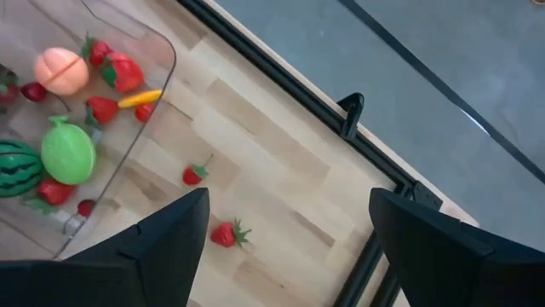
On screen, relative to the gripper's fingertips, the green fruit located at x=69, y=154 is higher.
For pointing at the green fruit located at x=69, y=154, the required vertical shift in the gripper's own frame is down.
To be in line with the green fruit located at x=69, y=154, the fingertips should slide 0.237 m left.
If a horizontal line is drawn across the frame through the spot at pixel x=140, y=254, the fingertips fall above it.
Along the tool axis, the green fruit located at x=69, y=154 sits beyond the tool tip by 0.191 m.
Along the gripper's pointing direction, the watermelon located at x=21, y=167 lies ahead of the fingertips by 0.166 m.
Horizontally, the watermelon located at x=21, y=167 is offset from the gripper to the left.
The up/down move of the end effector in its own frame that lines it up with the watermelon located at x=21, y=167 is 0.060 m down.
